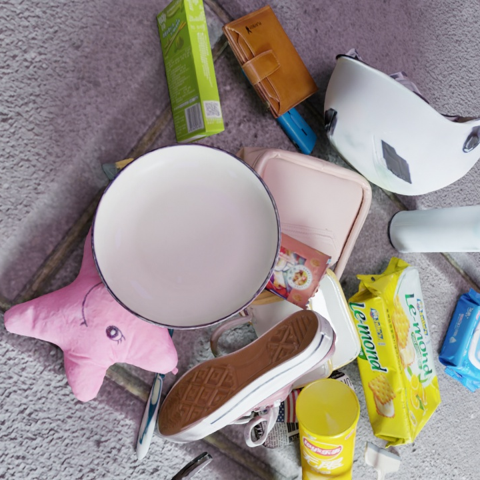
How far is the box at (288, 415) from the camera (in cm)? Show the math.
Edge pixels: (263, 445), (344, 373)
True span: about 14.6 cm
Span in the image = sqrt((344 - 263)^2 + (445 - 373)^2) = 108 px
Focal length: about 610 px
Depth = focal length * true span / span in the image = 610 * 14.6 / 108 = 82.5 cm
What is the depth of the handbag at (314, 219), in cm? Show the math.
Edge pixels: (241, 147), (356, 243)
True span: about 19.5 cm
Span in the image = sqrt((356 - 241)^2 + (243 - 147)^2) = 150 px
Depth = focal length * true span / span in the image = 610 * 19.5 / 150 = 79.3 cm
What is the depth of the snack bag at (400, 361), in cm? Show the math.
Edge pixels: (380, 273), (411, 442)
True span: about 24.5 cm
Span in the image = sqrt((411 - 380)^2 + (442 - 273)^2) = 172 px
Depth = focal length * true span / span in the image = 610 * 24.5 / 172 = 86.9 cm
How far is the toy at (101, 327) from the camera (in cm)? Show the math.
Edge pixels: (79, 271), (175, 373)
True span: about 15.3 cm
Span in the image = sqrt((175 - 79)^2 + (373 - 271)^2) = 140 px
Depth = focal length * true span / span in the image = 610 * 15.3 / 140 = 66.7 cm
